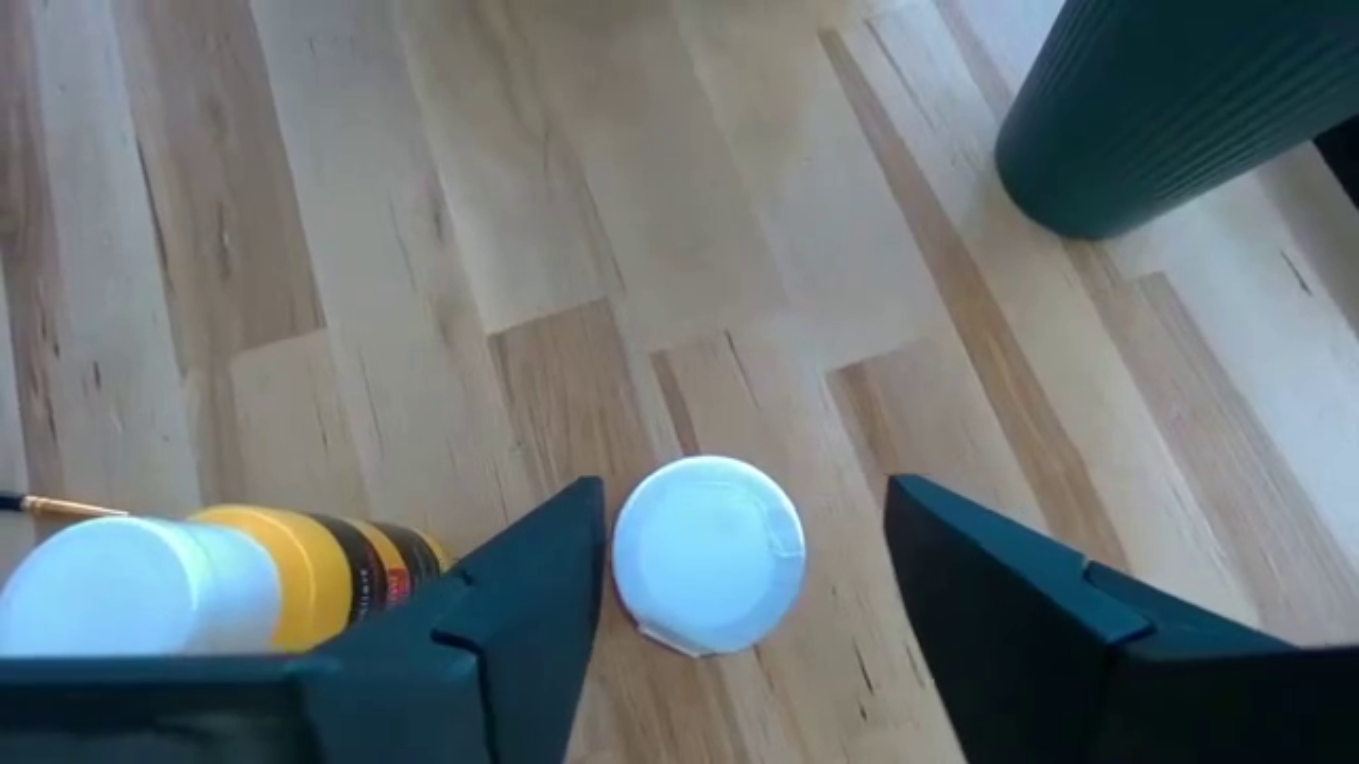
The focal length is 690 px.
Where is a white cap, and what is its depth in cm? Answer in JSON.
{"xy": [710, 550], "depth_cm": 9.5}
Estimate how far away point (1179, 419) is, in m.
0.202
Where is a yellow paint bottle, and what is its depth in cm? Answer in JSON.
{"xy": [351, 563], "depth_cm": 13.1}
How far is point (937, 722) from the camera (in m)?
0.180
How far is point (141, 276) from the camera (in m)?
0.206
